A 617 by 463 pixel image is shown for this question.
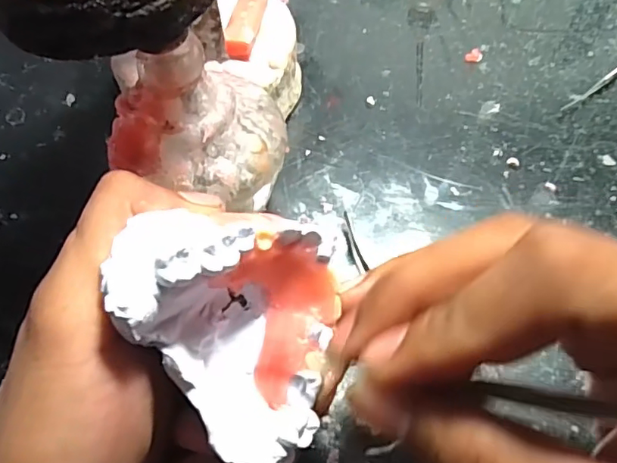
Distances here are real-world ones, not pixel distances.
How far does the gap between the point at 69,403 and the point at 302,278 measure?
66 millimetres

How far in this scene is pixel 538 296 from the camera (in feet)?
0.33

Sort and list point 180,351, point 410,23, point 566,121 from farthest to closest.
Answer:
1. point 410,23
2. point 566,121
3. point 180,351

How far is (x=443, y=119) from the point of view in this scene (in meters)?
0.29

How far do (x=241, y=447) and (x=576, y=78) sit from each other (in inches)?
10.73

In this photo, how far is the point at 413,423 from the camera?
0.12 meters

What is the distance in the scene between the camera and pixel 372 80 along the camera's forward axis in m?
0.30

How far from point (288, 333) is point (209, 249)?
0.04 m

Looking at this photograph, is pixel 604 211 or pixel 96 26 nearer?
pixel 96 26

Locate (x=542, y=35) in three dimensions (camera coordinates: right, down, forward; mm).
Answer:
(142, -119, 318)

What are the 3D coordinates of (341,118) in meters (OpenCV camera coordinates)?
(0.018, -0.063, 0.291)

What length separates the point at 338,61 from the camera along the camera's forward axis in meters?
0.31

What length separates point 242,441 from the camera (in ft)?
0.46

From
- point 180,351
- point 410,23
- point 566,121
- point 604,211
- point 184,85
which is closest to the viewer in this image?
point 180,351

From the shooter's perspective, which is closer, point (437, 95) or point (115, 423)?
point (115, 423)

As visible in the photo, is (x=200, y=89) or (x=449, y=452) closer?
(x=449, y=452)

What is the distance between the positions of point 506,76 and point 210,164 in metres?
0.19

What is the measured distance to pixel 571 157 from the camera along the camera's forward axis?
27.3 centimetres

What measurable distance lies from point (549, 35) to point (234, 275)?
0.902 ft

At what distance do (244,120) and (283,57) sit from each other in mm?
66

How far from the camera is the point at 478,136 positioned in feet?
0.92

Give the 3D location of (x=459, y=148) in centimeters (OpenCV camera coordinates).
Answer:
(7.9, -4.3, 27.8)

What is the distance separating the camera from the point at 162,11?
14.5 centimetres
